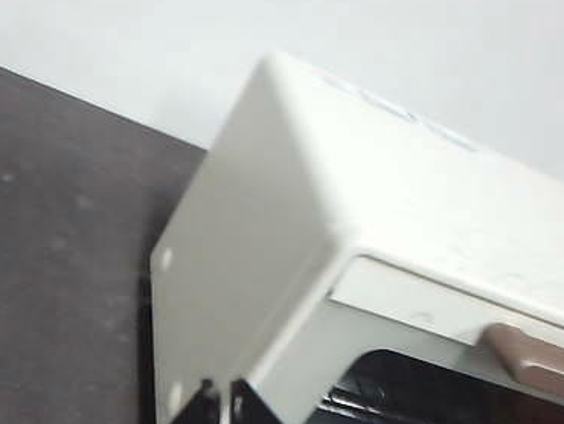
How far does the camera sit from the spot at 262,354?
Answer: 12 inches
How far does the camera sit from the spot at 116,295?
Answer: 20 inches
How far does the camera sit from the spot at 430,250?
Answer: 11 inches
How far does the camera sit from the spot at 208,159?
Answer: 18 inches
